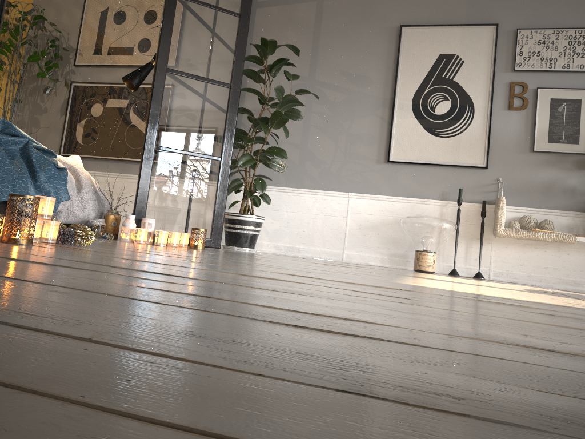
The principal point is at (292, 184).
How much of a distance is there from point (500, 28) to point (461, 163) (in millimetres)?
1201

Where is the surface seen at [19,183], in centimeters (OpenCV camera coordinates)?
(-157, -1, 291)

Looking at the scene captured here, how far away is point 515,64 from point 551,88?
0.35 m

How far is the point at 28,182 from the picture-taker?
3.00 m

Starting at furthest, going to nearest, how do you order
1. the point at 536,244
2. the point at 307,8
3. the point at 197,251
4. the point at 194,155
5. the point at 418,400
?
1. the point at 307,8
2. the point at 536,244
3. the point at 194,155
4. the point at 197,251
5. the point at 418,400

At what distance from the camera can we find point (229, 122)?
147 inches

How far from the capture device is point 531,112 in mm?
4097

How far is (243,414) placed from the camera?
1.26 ft

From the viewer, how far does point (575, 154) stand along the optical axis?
3.94 metres

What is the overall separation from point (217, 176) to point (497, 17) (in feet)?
8.91

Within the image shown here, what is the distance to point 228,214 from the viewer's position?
4050 millimetres

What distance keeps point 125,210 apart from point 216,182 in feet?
5.81

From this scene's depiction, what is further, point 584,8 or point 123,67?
point 123,67

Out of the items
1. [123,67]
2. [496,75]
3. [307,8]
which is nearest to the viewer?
[496,75]

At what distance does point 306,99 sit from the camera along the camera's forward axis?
466 centimetres

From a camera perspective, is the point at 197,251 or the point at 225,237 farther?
the point at 225,237

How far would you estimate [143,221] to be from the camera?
10.8 ft

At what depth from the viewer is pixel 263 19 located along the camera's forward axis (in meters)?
4.90

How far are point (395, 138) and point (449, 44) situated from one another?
922 millimetres

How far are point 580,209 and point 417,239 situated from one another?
129cm

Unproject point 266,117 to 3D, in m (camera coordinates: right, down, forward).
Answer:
(-0.21, -0.54, 4.08)

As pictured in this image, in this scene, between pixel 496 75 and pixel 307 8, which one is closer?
pixel 496 75

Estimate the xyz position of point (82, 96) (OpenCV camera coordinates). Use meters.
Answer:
(-2.22, -0.93, 5.35)
